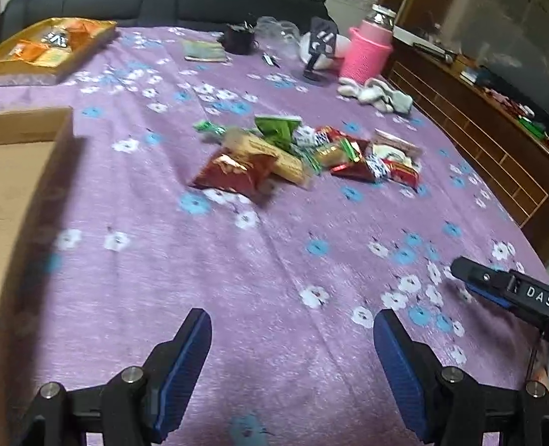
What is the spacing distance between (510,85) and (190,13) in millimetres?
1463

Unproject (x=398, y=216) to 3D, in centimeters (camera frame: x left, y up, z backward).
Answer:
(-12.8, 0.7, -30.0)

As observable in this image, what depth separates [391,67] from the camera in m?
1.264

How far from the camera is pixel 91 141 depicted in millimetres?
262

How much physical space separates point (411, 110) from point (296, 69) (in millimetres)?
242

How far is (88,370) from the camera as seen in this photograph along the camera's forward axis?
0.432 ft

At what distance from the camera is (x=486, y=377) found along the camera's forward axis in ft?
0.602

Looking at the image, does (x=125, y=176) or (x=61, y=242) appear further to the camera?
(x=125, y=176)

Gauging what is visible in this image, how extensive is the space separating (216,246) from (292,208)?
8.2 centimetres

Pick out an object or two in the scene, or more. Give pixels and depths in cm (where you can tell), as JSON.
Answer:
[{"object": "orange box", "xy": [47, 46]}, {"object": "pink knitted bottle", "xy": [368, 46], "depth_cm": 49.5}, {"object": "green packet", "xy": [278, 126], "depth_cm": 31.2}, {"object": "counter", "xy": [276, 275], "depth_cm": 21.3}, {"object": "dark red foil bag", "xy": [234, 171], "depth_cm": 24.5}]

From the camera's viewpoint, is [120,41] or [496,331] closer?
[496,331]

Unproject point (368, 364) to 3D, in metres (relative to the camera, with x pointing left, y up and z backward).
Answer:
(-0.060, -0.092, -0.177)

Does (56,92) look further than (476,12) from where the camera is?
No

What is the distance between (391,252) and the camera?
25.8cm

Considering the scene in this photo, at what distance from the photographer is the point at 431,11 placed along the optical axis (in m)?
1.156

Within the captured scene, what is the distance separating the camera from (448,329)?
21.0cm

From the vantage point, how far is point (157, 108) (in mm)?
327

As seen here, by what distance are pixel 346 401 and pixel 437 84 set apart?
1.278 metres
